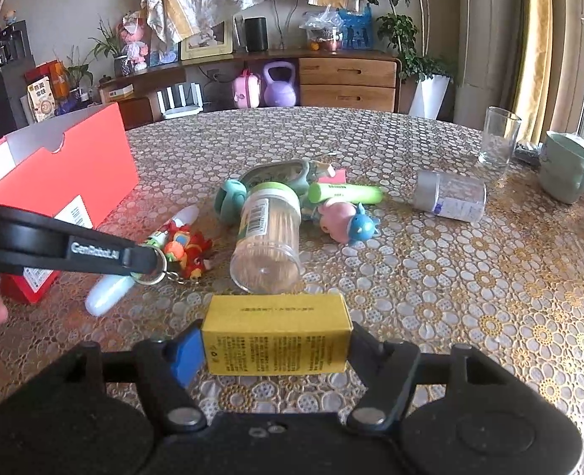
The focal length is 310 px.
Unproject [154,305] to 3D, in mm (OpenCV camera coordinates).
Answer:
(-98, 48, 206)

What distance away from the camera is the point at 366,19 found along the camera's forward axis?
145.3cm

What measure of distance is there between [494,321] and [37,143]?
57.2cm

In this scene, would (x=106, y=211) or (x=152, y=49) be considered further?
(x=152, y=49)

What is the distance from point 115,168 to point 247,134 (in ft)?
0.701

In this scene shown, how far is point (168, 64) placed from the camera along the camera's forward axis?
5.229 feet

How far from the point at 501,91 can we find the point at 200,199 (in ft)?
5.497

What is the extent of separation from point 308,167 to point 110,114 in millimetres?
222

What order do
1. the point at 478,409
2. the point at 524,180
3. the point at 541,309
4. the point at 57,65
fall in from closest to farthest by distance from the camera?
the point at 478,409
the point at 541,309
the point at 524,180
the point at 57,65

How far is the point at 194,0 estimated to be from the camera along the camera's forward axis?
4.460 feet

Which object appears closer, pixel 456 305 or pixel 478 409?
pixel 478 409

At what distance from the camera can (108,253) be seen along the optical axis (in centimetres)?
12.5

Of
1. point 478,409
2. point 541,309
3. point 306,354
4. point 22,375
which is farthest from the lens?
point 541,309

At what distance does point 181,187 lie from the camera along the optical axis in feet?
1.103

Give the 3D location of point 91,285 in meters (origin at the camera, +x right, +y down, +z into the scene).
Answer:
(-0.167, 0.038, 0.222)

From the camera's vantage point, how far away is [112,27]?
57.57 inches

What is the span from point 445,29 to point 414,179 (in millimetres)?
1665

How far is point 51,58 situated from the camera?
60.29 inches

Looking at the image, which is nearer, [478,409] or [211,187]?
[478,409]

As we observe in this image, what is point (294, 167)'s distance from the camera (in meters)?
0.267

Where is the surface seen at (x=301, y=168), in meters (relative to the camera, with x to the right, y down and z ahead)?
(0.008, -0.058, 0.260)

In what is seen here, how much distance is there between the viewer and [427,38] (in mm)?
1354

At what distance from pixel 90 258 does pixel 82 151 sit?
201 mm
